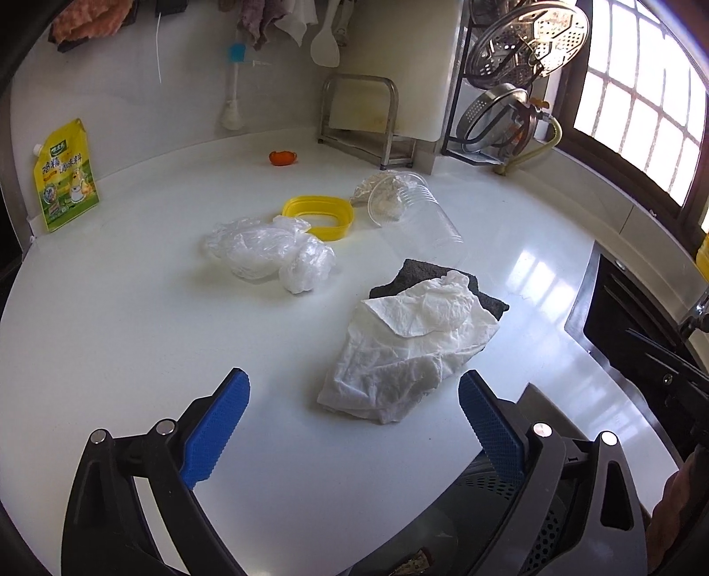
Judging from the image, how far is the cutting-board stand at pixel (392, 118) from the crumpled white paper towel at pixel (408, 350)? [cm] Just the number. 39.5
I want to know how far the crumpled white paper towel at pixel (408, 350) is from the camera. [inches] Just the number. 5.5
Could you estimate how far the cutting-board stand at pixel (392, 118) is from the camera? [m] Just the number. 0.372
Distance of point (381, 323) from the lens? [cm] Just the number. 14.4
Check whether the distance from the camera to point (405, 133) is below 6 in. No.
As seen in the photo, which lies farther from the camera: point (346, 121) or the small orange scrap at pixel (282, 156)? point (346, 121)
